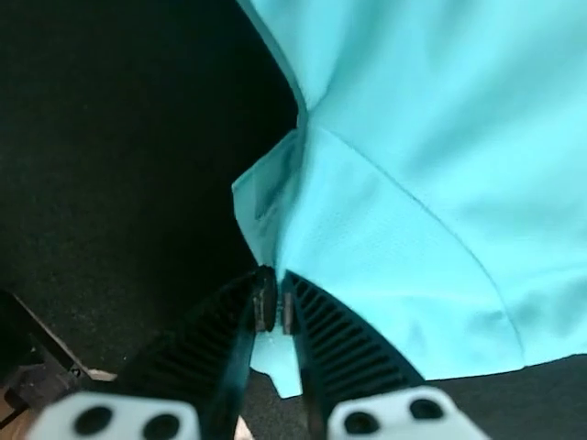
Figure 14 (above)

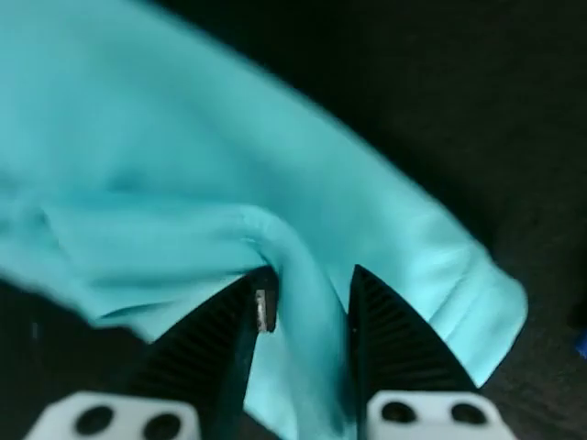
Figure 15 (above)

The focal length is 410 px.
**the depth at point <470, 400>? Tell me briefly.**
79 mm from the camera.

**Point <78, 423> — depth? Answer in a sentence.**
It's about 71 mm away.

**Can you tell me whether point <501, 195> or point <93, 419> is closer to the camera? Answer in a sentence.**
Pretty sure it's point <93, 419>.

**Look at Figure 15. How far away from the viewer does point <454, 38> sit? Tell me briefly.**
Maybe 135 mm.

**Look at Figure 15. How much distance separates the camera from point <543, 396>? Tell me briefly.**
180 mm, roughly.

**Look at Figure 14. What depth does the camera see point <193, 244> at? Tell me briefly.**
Close to 179 mm.

